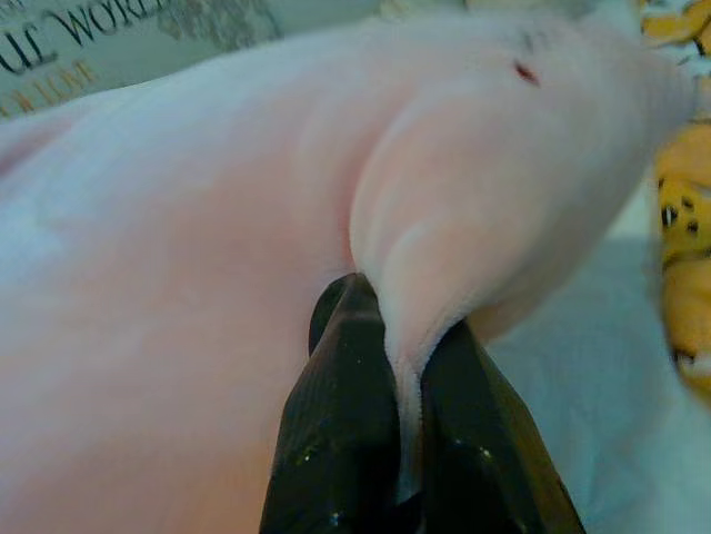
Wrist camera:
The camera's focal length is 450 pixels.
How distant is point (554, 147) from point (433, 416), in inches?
2.4 in

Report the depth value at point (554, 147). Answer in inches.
3.5 in

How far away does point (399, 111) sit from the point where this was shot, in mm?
105 mm

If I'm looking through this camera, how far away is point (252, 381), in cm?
10.0 cm

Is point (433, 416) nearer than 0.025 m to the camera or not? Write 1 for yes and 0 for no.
0

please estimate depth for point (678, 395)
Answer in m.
0.244 m

